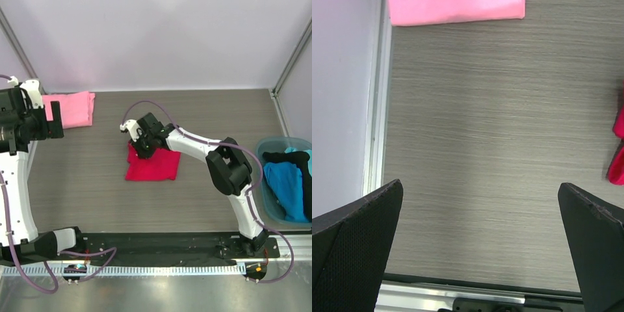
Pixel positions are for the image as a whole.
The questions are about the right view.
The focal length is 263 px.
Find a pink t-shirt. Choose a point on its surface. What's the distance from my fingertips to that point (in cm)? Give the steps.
Where the fingertips would meet: at (482, 185), depth ≈ 14.9 cm
Pink t-shirt: at (454, 4), depth ≈ 44.2 cm
Ahead = object depth - fingertip depth = 44.2 - 14.9 = 29.3 cm
Right of the fingertips ≈ -5.5 cm
Down from the fingertips ≈ -27.1 cm
Distance = √(ahead² + right² + down²) = √(29.3² + (-5.5)² + (-27.1)²) = 40.3 cm
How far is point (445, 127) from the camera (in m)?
0.48
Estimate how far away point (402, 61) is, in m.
0.48
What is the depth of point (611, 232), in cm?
9.0
